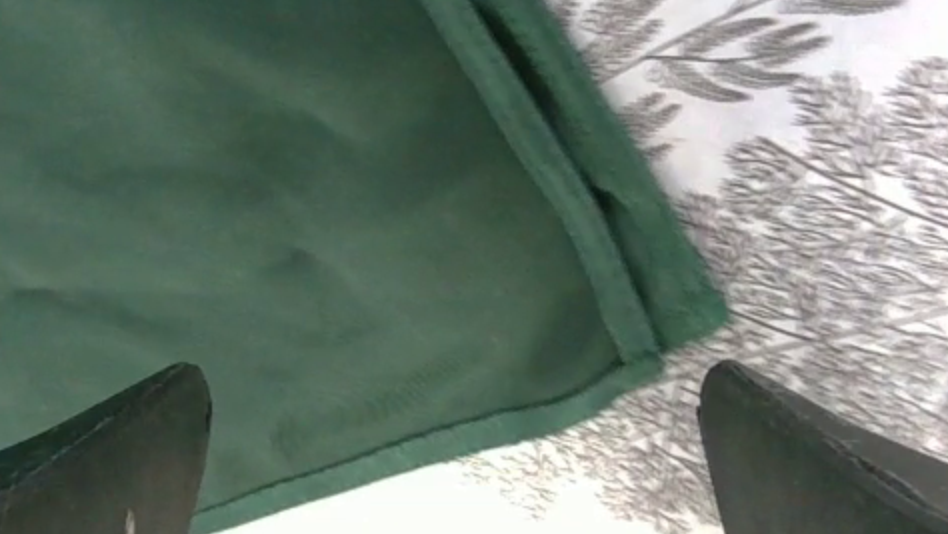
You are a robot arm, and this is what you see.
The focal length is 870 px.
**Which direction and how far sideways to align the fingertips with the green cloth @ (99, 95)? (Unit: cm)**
7.7 left

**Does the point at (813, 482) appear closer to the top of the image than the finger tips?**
no

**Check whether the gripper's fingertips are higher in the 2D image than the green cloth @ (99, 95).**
no

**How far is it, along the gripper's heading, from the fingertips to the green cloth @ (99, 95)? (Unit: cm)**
6.7

